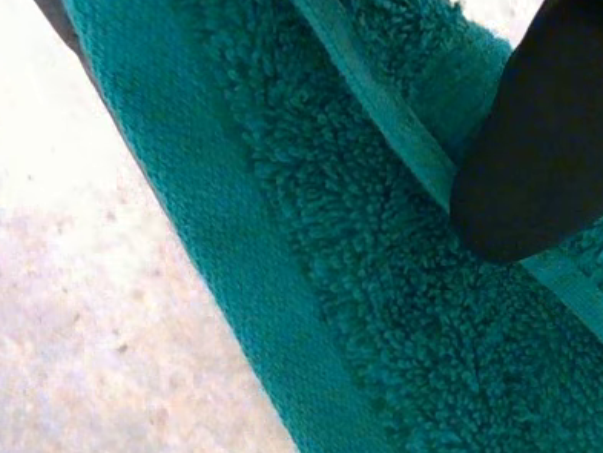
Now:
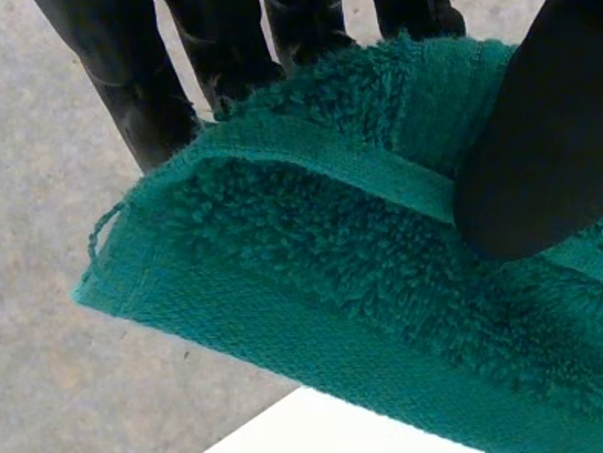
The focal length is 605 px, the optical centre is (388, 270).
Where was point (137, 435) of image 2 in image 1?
out of view
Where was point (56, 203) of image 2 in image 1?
out of view
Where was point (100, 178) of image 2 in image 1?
out of view
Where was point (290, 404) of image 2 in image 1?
out of view
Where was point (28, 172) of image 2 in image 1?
out of view
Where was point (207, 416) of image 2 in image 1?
out of view
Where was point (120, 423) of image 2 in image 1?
out of view
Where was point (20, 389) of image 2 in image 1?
out of view
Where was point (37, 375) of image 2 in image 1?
out of view
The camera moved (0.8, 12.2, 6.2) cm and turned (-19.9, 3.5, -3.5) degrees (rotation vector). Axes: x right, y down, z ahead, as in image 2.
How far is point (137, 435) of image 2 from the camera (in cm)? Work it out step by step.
Match in image 1: out of view, so can't triangulate
Estimated depth ≈ 62.2 cm
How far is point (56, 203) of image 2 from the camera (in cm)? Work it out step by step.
Match in image 1: out of view, so can't triangulate
Estimated depth ≈ 58.0 cm
